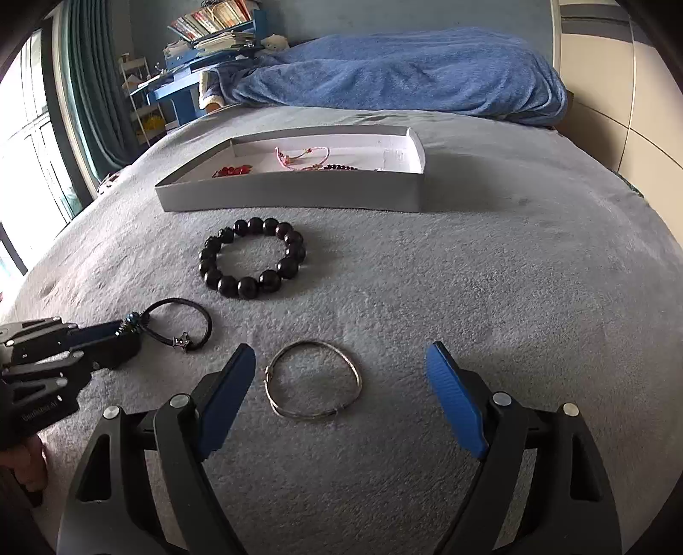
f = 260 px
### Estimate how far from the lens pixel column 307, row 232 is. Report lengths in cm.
20.6 centimetres

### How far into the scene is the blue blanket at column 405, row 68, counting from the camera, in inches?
25.7 inches

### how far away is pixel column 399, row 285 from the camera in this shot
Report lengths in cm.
16.0 centimetres

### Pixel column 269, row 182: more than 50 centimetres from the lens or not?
Nope

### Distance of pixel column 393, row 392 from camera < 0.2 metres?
Yep

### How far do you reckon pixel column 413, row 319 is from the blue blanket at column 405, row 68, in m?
0.916 metres

